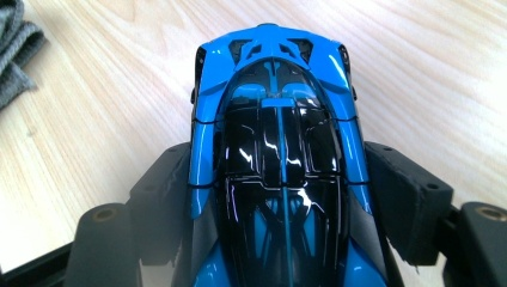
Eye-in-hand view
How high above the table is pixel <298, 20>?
0.0cm
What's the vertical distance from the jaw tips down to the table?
1.8cm
